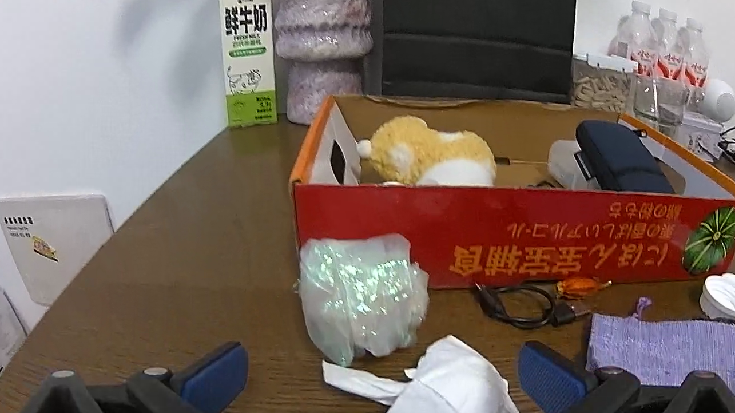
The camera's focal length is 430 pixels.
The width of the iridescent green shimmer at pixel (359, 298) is 5.8 centimeters.
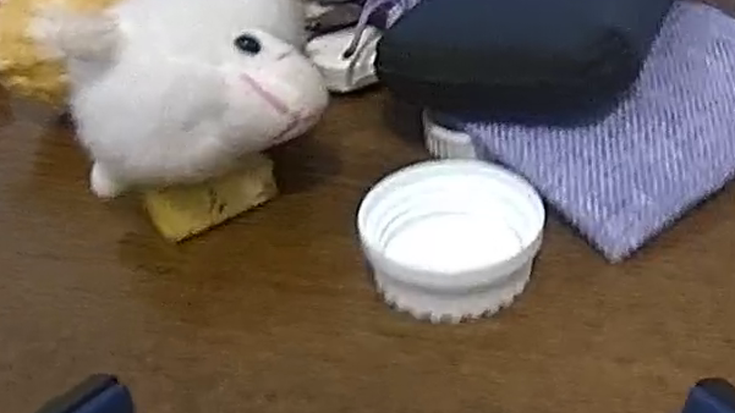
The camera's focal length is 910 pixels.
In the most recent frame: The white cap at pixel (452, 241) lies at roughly 20.2 centimeters from the camera.
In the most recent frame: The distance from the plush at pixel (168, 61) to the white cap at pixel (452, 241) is 7.9 centimeters.
